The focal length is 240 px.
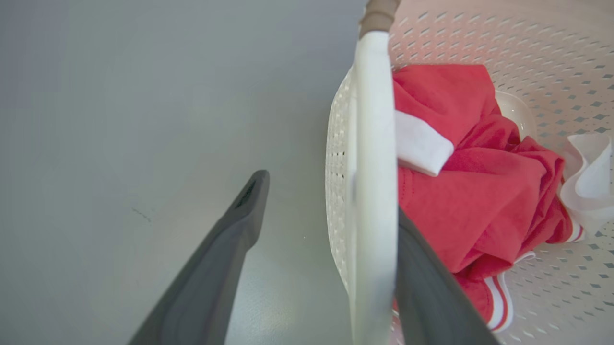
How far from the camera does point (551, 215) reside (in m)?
0.17

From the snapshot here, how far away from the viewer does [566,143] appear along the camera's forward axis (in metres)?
0.20

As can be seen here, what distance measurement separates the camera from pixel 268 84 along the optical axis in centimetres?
21.7

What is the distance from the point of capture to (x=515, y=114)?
22.5 cm
